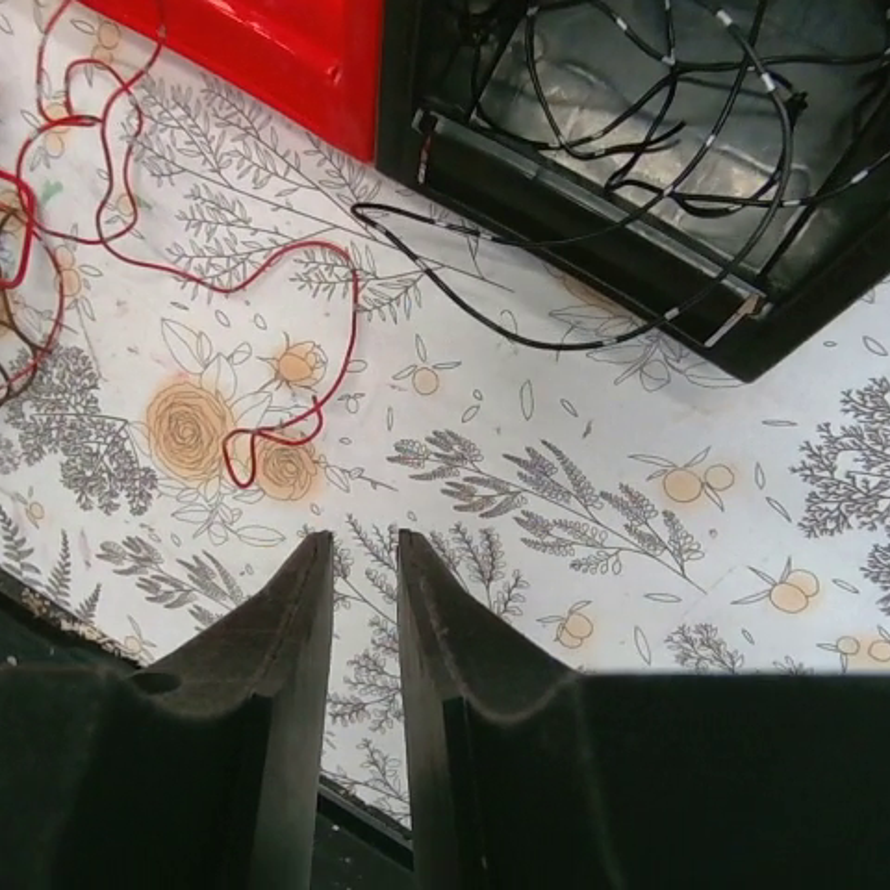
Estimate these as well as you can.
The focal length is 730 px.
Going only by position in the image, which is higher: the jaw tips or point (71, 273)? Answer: Point (71, 273).
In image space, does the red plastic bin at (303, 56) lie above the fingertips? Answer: Yes.
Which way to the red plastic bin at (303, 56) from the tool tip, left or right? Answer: Left.
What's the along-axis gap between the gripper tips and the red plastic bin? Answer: Approx. 4.9 inches.
